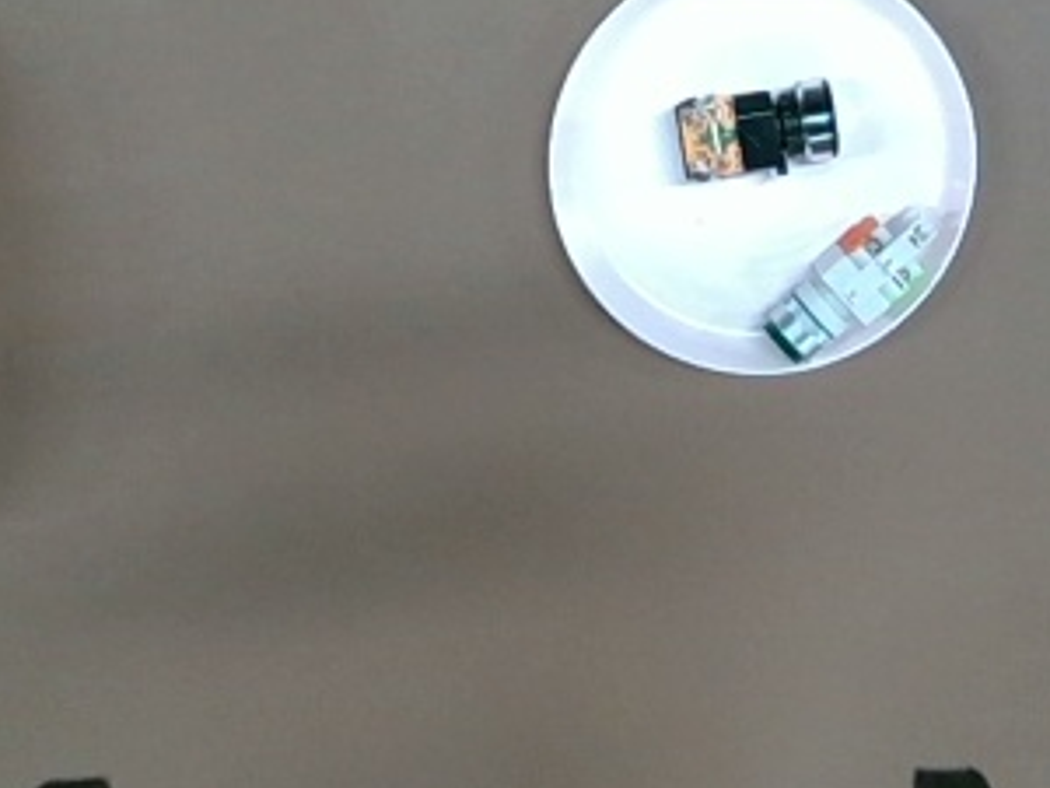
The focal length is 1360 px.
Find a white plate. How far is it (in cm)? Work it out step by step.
Position in the image: (684, 264)
Edges: (551, 161), (974, 161)
Size in pixels = 974 - 551 = 423 px
True size ≈ 18.4 cm
Depth = focal length × true size / size in pixels = 1360 × 18.4 / 423 = 59.2 cm
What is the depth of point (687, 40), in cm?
59.2
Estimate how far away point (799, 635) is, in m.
0.645
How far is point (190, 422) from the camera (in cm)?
64.1
